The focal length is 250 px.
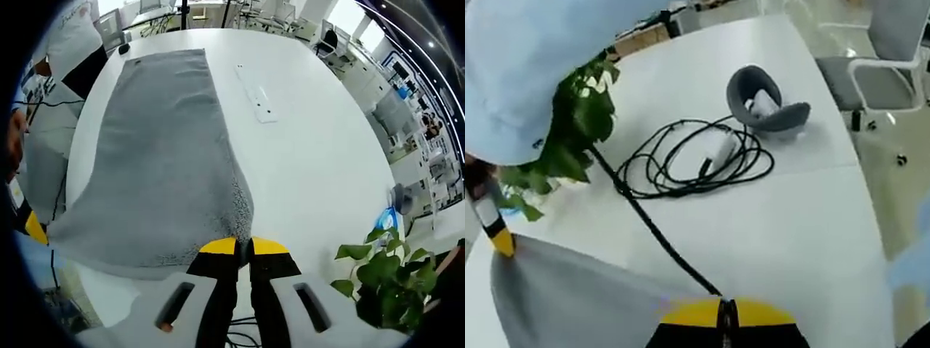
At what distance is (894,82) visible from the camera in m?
0.885

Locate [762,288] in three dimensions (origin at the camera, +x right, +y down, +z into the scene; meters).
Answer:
(0.075, 0.137, 0.271)

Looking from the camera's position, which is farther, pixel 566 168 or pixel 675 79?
pixel 675 79

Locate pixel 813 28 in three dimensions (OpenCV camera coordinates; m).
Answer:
(1.515, -2.068, 2.823)

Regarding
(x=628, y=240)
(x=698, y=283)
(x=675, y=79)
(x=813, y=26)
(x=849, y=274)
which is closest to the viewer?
(x=849, y=274)

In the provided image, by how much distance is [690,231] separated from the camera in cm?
36.9

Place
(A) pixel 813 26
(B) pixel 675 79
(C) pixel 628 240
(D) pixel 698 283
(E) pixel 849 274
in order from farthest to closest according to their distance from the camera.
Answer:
1. (A) pixel 813 26
2. (B) pixel 675 79
3. (C) pixel 628 240
4. (D) pixel 698 283
5. (E) pixel 849 274

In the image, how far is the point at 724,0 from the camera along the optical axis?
201.46 inches

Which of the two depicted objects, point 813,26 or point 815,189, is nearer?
point 815,189

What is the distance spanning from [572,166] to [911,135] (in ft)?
6.155

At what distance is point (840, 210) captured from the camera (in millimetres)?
300

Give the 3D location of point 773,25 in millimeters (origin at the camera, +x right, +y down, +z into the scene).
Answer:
(328, -716, 1012)

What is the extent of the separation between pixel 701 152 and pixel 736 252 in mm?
229

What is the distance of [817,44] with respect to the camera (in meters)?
2.414

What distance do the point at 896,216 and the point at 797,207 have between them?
107.0 centimetres

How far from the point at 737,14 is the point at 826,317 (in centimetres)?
506.6

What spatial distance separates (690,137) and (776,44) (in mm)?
554

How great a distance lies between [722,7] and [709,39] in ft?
16.153

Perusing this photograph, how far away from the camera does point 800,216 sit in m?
0.318

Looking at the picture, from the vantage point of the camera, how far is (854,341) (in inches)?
7.21

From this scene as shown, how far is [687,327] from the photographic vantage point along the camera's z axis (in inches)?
3.22

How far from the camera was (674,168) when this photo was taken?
48.5 centimetres
